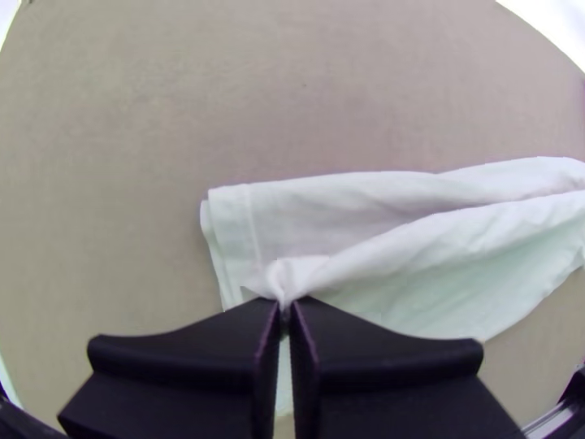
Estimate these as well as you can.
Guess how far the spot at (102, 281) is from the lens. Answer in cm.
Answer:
14.7 centimeters from the camera.
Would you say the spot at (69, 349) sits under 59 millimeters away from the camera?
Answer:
no
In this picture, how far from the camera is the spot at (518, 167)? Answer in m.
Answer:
I'd estimate 0.194 meters.
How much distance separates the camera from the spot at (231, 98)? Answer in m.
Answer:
I'd estimate 0.160 meters.
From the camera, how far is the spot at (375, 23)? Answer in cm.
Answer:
Roughly 17.7 centimeters from the viewpoint.
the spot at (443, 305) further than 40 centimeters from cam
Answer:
no
